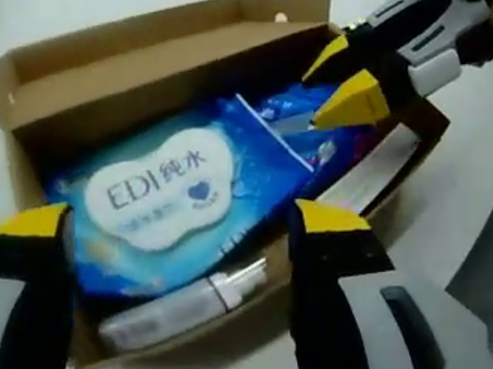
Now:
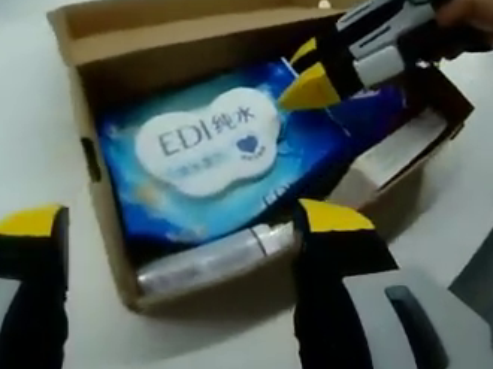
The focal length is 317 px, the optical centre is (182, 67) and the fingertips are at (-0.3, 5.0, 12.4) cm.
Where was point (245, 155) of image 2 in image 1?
[196, 203]
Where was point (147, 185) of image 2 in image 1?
[98, 241]
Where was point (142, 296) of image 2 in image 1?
[100, 355]
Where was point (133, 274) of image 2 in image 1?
[92, 331]
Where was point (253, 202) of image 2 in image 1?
[209, 251]
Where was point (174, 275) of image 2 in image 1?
[133, 329]
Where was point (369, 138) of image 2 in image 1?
[335, 170]
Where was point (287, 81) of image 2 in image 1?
[239, 117]
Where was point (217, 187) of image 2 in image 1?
[170, 238]
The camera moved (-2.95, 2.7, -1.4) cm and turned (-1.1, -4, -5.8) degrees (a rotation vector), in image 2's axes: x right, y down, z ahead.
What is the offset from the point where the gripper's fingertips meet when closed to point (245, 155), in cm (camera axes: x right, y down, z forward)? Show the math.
Match in image 1: (196, 203)
Lens distortion: too large to triangulate
Estimated depth ~ 21.5 cm
Right of the camera ~ 4.5 cm
Down from the camera ~ 6.2 cm
From the fingertips = (right, down, depth) - fingertips = (4.5, 6.2, 21.5) - (-0.3, 5.0, 12.4) = (4.8, 1.2, 9.1) cm
Between the fingers? no
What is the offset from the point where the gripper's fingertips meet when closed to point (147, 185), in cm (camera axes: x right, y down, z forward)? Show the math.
Match in image 1: (98, 241)
Lens distortion: too large to triangulate
Estimated depth ~ 19.9 cm
Right of the camera ~ -2.3 cm
Down from the camera ~ 7.9 cm
From the fingertips = (right, down, depth) - fingertips = (-2.3, 7.9, 19.9) - (-0.3, 5.0, 12.4) = (-2.0, 2.9, 7.5) cm
Between the fingers? no
